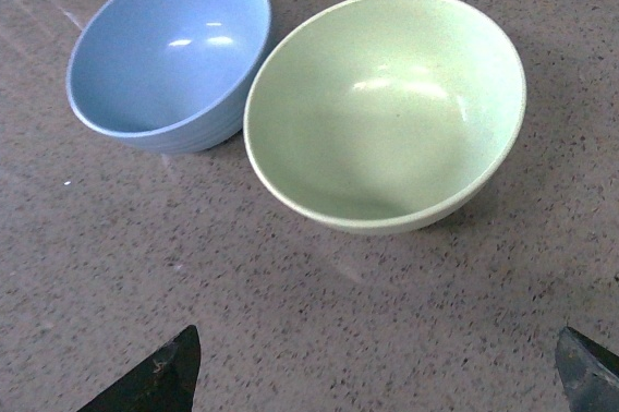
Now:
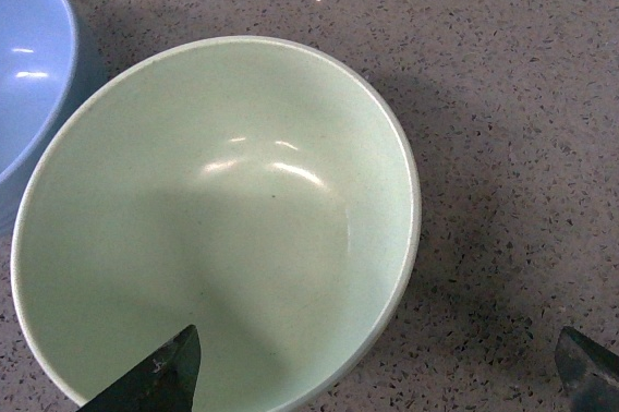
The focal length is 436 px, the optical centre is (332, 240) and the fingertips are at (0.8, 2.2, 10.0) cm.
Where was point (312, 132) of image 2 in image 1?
[437, 59]
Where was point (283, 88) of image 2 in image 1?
[417, 28]
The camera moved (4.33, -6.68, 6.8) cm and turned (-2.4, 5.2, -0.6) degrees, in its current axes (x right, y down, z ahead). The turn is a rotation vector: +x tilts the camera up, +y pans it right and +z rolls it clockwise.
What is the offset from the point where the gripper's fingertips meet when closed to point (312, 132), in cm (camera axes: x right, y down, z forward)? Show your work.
Same point in image 1: (437, 59)
Lens distortion: small
Corrected for the turn = (437, 59) rotated by (2.4, -5.2, 0.6) degrees = (399, 42)
Parallax in y = 42 - 132 = -90 px
Pixels from centre = 42 - 240 = -198 px
Depth = (focal length × move down - pixels from centre × move ahead) / parallax = (436 × (-6.68) - (-198) × 6.8) / (-90) = (-2912.48 - (-1346.4)) / (-90) = -1566.08 / (-90) = 17.4 cm
Right of the camera = (x - centre x) × depth / focal length = (312 - 332) × 17.4 / 436 = -0.8 cm
Down from the camera = (y - centre y) × depth / focal length = (132 - 240) × 17.4 / 436 = -4.3 cm
From the fingertips = (right, down, depth) - fingertips = (-0.8, -4.3, 17.4) - (0.8, 2.2, 10.0) = (-1.6, -6.5, 7.4) cm
Between the fingers? no
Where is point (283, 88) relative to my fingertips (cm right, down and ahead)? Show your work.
Same point in image 1: (417, 28)
Lens distortion: small
Corrected for the turn = (417, 28) rotated by (2.4, -5.2, 0.6) degrees = (380, 9)
Parallax in x = 380 - 283 = 97 px
Pixels from centre = 380 - 332 = 48 px
Depth = (focal length × move right - pixels from centre × move ahead) / parallax = (436 × 4.33 - 48 × 6.8) / 97 = (1887.88 - 326.4) / 97 = 1561.48 / 97 = 16.1 cm
Right of the camera = (x - centre x) × depth / focal length = (283 - 332) × 16.1 / 436 = -1.8 cm
Down from the camera = (y - centre y) × depth / focal length = (88 - 240) × 16.1 / 436 = -5.6 cm
From the fingertips = (right, down, depth) - fingertips = (-1.8, -5.6, 16.1) - (0.8, 2.2, 10.0) = (-2.6, -7.8, 6.1) cm
Between the fingers? no
